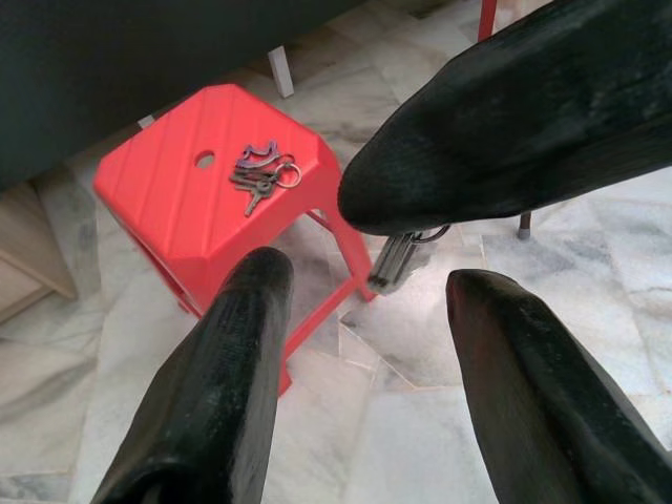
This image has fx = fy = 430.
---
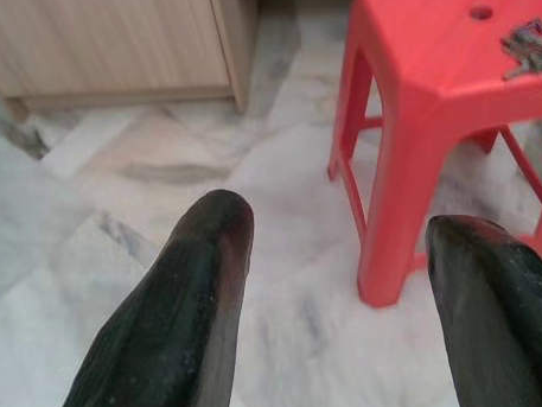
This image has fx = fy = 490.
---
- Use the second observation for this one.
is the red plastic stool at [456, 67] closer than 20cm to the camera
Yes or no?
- no
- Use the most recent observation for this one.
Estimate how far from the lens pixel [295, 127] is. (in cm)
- 111.9cm
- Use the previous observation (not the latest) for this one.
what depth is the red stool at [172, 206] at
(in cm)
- 56.9cm
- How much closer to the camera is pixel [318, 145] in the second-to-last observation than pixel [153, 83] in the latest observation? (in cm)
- 51.0cm
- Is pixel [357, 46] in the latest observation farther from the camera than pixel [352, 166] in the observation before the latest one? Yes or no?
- yes
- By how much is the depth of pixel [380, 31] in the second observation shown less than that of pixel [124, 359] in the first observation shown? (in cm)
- 35.1cm
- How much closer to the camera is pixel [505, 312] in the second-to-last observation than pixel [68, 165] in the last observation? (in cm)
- 105.4cm
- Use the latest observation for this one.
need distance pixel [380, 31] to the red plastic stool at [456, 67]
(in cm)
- 11.2cm
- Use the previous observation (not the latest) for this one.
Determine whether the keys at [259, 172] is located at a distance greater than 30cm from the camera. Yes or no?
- yes
